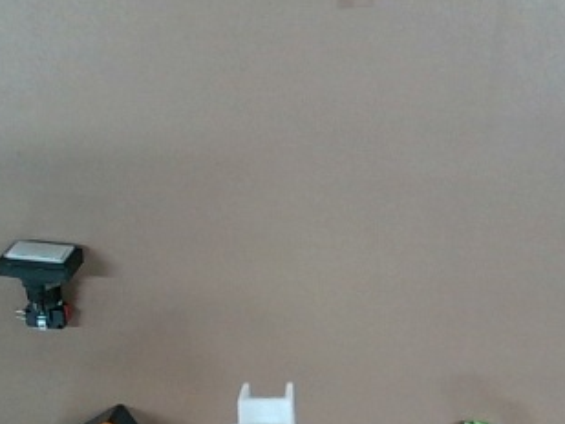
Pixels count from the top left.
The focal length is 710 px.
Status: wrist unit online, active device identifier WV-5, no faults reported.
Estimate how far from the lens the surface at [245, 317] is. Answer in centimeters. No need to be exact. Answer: 52
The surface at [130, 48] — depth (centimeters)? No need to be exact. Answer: 48
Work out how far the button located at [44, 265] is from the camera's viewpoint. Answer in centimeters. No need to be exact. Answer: 49
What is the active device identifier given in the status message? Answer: The identifier is WV-5.
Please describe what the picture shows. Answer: The picture shows a mostly empty, plain brownish surface with a black device that has a rectangular pale top on the left, a white two-pronged piece at the bottom edge, and small portions of other objects along the bottom.
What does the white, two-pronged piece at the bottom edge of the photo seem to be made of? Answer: It seems to be made of plastic.
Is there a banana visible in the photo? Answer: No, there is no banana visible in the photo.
